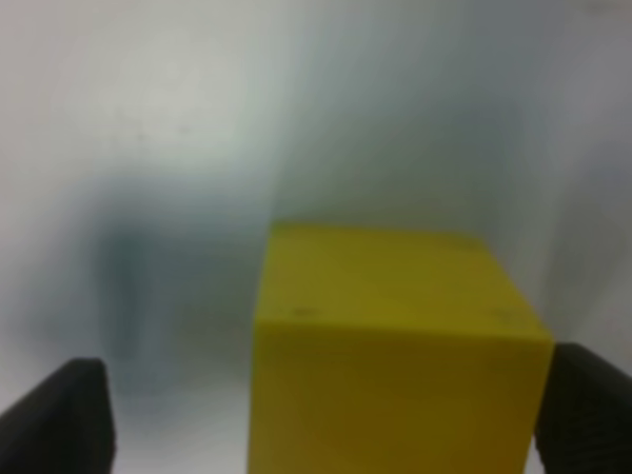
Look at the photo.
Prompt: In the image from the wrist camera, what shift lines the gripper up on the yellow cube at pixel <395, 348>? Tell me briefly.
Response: 11 mm right and 19 mm up in the tool frame.

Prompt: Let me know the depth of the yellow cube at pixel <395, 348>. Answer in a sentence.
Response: That's 97 mm.

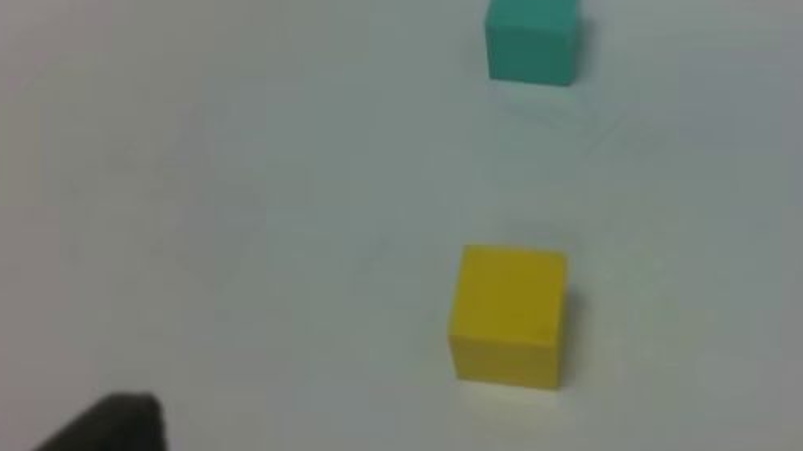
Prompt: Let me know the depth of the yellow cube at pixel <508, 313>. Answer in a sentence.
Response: That's 320 mm.

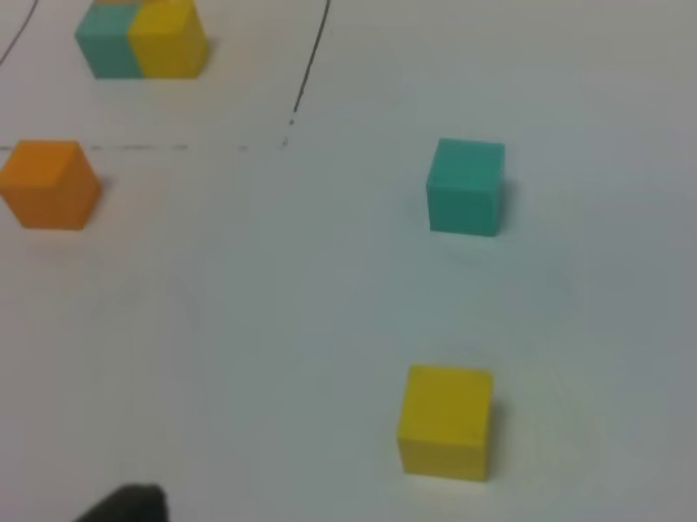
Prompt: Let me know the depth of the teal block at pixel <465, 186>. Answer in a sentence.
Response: That's 406 mm.

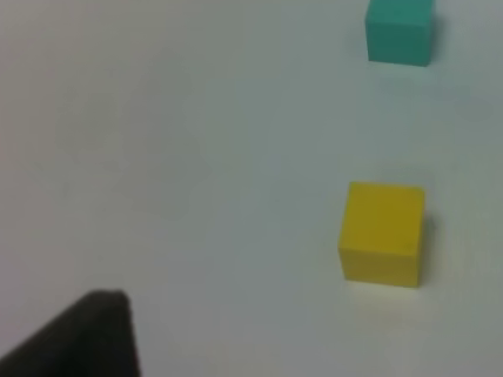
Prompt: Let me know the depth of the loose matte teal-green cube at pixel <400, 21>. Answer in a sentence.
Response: That's 405 mm.

